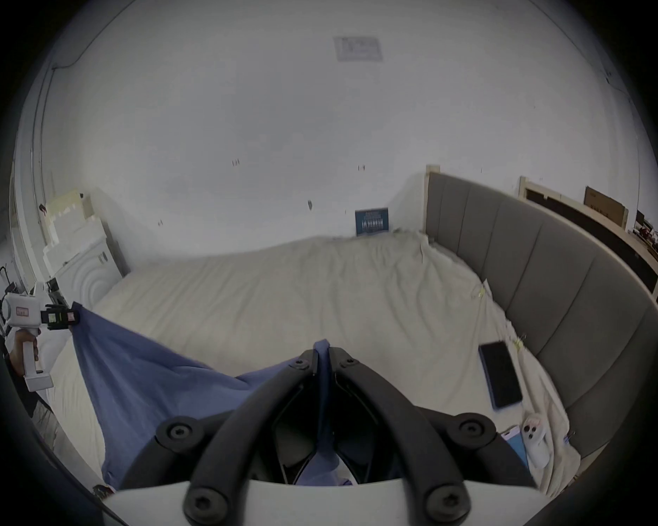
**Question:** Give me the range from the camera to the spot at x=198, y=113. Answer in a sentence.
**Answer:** Looking through the camera, the spot at x=198, y=113 is about 68.6 centimetres away.

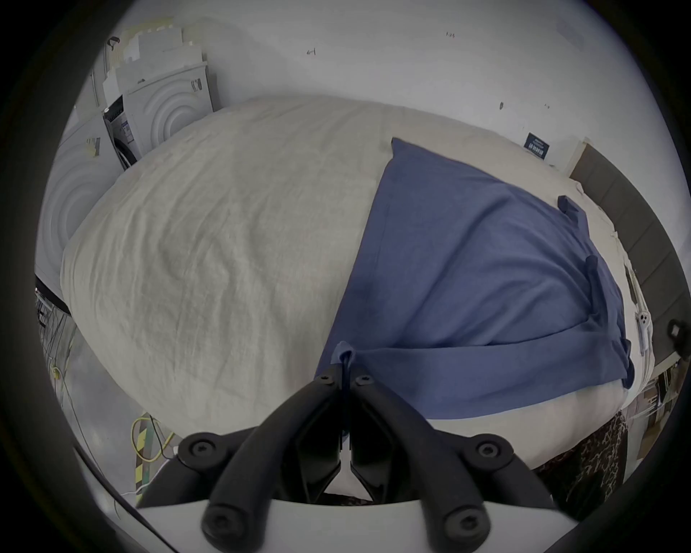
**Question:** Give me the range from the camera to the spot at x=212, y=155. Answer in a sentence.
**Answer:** Looking through the camera, the spot at x=212, y=155 is about 31.6 centimetres away.

